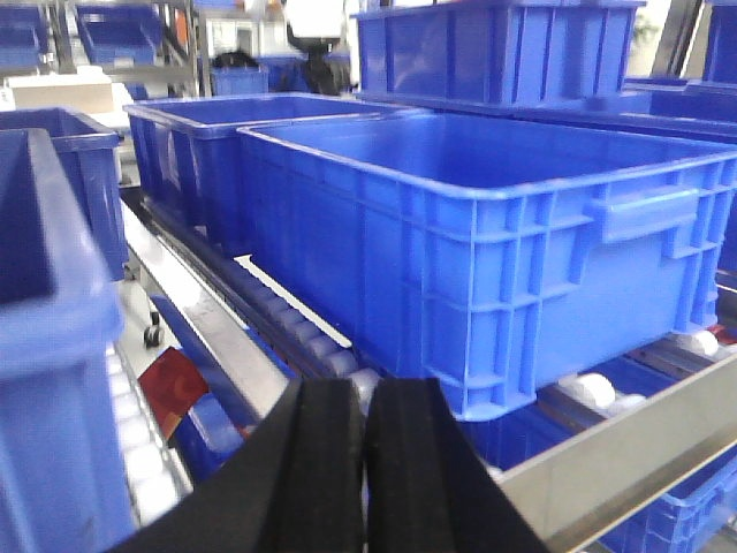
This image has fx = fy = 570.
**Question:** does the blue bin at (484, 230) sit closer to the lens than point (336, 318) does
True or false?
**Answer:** True

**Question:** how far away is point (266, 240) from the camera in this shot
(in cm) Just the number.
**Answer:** 65

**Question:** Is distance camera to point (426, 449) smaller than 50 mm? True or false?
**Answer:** False

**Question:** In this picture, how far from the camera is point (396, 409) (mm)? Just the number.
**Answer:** 100

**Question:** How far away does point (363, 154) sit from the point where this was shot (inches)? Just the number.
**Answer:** 30

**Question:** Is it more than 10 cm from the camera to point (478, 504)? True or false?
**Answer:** False

